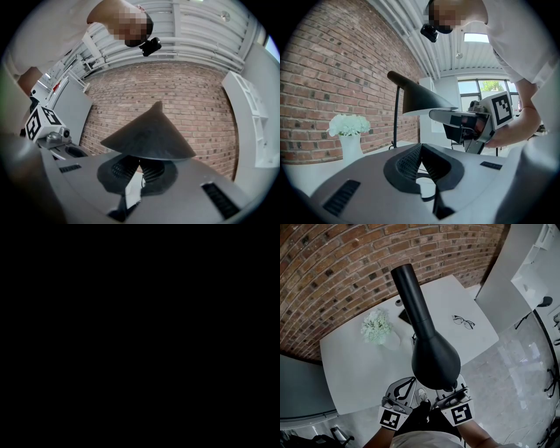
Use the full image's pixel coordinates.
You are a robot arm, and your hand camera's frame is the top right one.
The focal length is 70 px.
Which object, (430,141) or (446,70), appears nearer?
(430,141)

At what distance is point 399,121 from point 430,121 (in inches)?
23.79

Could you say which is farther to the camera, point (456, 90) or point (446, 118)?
point (456, 90)

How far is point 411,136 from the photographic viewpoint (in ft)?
3.564

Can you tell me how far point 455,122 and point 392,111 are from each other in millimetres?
746

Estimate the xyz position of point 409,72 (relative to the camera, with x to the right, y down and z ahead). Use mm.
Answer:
(-221, -738, 1144)

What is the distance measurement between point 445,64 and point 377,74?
2.457m

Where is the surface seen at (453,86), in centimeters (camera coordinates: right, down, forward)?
(122.7, -96.2, 229.2)

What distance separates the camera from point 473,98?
88.52 inches

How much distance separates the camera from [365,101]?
0.457m

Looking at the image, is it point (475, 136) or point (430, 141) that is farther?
point (430, 141)

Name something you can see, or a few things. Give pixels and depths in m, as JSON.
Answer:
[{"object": "thin dark lamp stem", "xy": [396, 116], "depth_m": 0.238}]

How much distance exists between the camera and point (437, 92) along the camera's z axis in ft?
8.077

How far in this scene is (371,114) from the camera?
504mm

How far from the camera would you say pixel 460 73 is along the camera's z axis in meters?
2.166

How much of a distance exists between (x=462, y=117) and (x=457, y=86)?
2.646 meters

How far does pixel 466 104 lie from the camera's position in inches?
91.98

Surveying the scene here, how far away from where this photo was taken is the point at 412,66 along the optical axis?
1245mm
